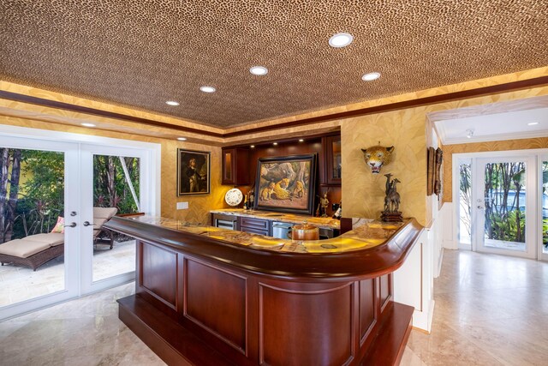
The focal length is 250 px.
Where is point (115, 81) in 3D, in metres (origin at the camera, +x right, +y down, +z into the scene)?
(-1.49, -0.95, 2.34)

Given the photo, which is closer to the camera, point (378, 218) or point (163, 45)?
point (163, 45)

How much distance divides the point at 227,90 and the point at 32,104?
1974 millimetres

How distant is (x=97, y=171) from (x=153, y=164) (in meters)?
0.77

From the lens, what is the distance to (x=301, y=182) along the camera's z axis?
14.1ft

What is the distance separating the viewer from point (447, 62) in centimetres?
195

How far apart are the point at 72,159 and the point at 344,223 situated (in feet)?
11.5

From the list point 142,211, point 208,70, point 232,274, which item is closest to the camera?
point 232,274

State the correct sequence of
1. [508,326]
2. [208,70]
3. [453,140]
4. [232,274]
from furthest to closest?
1. [453,140]
2. [508,326]
3. [208,70]
4. [232,274]

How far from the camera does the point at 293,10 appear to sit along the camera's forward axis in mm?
1353

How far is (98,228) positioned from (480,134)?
6.76 metres

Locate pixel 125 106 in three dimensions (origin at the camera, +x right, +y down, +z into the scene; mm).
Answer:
(-1871, -960, 3143)

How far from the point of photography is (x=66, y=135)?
3117 mm

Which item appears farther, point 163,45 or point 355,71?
point 355,71

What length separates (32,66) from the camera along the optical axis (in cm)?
202

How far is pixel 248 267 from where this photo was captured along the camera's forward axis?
1.35 metres

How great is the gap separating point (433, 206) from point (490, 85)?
5.49 feet

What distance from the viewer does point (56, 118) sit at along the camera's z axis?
9.22 feet

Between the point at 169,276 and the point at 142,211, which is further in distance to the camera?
the point at 142,211

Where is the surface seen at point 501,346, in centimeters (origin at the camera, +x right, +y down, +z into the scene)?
(210, 151, 231)

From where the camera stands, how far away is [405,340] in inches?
81.6

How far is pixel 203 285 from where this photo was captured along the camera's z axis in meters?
1.92

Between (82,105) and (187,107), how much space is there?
1.13 meters
